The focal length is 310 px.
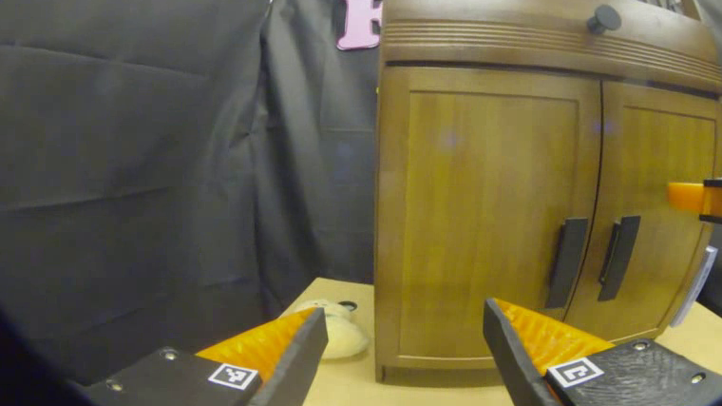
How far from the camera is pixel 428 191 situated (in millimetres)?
383

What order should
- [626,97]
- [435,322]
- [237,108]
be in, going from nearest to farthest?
[626,97] < [435,322] < [237,108]

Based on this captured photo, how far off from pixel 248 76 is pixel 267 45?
0.200 metres

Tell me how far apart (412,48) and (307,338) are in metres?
0.373

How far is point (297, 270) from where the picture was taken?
133.8 cm

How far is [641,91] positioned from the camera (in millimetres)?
266

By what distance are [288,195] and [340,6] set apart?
1024mm

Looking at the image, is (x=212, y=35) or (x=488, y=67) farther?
(x=212, y=35)

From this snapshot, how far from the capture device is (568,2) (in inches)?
10.42

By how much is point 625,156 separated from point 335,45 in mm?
1214

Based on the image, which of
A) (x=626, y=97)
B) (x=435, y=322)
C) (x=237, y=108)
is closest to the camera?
(x=626, y=97)

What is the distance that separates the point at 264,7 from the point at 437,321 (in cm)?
169.3

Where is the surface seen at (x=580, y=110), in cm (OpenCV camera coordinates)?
(29.1, -12.7, 30.8)

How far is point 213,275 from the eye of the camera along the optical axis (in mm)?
1107

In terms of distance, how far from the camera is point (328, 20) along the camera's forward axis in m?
1.164

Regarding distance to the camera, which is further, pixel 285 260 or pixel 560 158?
pixel 285 260

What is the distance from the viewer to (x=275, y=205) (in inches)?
51.72

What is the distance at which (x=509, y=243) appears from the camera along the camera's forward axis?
1.240ft

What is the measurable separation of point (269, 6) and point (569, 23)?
1548mm

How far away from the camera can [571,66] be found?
290 mm

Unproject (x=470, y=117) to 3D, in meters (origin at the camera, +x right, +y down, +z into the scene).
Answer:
(0.137, -0.119, 0.347)

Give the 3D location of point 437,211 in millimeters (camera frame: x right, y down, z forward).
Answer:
(99, 14, 388)

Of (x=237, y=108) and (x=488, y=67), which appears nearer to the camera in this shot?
(x=488, y=67)
